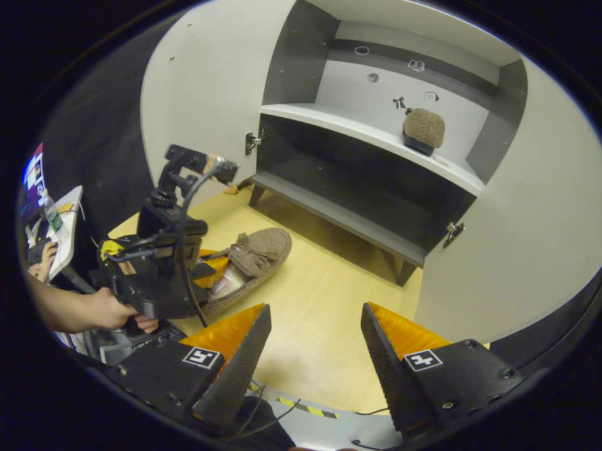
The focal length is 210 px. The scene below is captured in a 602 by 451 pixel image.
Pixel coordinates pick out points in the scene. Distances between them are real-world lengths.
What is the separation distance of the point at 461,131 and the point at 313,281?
0.593 metres

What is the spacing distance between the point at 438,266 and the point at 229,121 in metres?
0.479

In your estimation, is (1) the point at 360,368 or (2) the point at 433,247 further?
(2) the point at 433,247

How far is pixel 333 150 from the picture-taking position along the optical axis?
55.0cm

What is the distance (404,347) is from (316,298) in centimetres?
33.8

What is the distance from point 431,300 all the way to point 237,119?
0.493 meters

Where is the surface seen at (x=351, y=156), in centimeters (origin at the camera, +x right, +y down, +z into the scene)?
(14.2, -22.8, 53.3)

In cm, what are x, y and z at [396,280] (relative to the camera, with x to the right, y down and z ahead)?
(24.0, 15.7, 44.6)

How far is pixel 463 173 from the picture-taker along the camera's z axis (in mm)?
252

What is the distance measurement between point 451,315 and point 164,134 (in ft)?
1.591

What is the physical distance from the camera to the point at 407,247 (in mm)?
373

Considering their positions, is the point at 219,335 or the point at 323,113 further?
the point at 323,113

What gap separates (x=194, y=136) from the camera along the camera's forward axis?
27.6 centimetres

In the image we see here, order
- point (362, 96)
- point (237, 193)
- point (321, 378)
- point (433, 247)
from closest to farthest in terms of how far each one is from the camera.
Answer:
point (321, 378) → point (433, 247) → point (362, 96) → point (237, 193)

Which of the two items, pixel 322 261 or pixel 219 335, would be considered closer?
pixel 219 335

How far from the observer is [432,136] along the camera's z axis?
227 millimetres

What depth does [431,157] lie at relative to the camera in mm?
267

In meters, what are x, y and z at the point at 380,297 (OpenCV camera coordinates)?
(0.182, 0.189, 0.410)

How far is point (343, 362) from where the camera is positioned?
28.7cm

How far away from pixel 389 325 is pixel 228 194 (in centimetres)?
63.4

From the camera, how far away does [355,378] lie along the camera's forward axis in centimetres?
25.9

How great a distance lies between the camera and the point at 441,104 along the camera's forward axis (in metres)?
0.332

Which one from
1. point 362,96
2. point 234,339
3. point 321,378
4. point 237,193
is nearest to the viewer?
point 234,339
